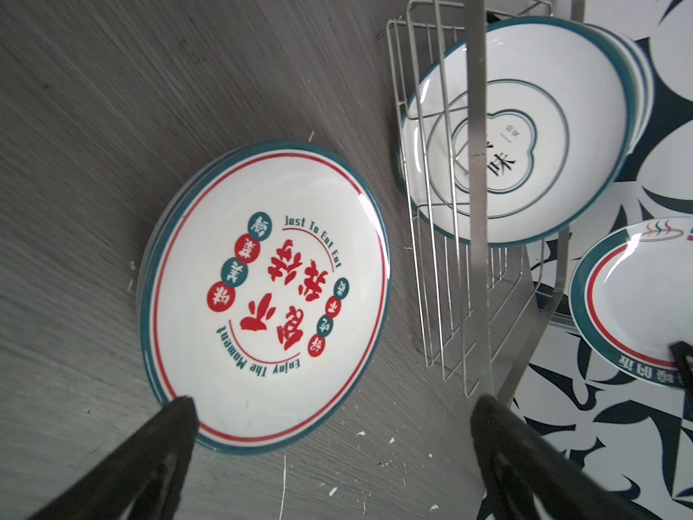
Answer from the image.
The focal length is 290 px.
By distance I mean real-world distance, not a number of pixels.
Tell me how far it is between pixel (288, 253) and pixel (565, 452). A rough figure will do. 36 inches
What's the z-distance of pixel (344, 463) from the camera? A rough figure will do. 13 inches
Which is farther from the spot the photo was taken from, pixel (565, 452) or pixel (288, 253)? pixel (565, 452)
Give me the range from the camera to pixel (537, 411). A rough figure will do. 33 inches
